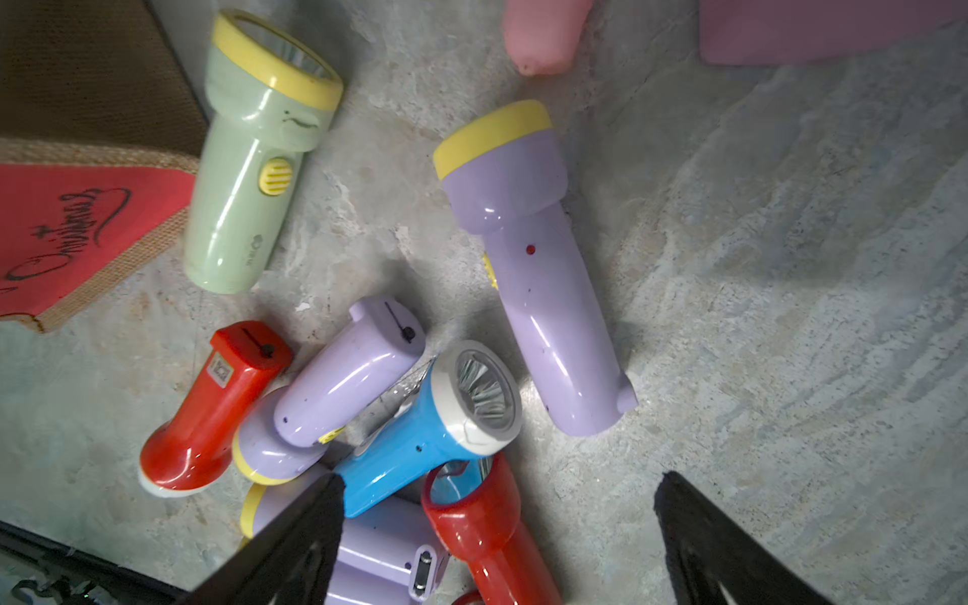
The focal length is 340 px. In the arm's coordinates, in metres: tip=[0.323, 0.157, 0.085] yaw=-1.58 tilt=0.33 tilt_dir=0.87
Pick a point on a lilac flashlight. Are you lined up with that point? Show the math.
Lilac flashlight: at (528, 273)
Where the gripper would land: (527, 391)
Gap right in the image ≈ 0.000 m
Gap up in the image ≈ 0.049 m
Image right, in the arm's axes = (cos(yaw), sin(yaw)) = (cos(-1.58), sin(-1.58)) = (-0.009, -1.000)
Image up, in the arm's axes = (-sin(yaw), cos(yaw)) = (1.000, -0.009)
Move = gap right * image right + gap up * image up = 0.000 * (-0.009, -1.000) + 0.049 * (1.000, -0.009) = (0.049, 0.000) m
New position = tip + move = (0.323, 0.157) + (0.049, 0.000) = (0.372, 0.157) m
Length of the move = sqrt(0.049^2 + 0.000^2) = 0.049 m
Lined up (within 0.02 m)? 0.049 >= 0.02, so no
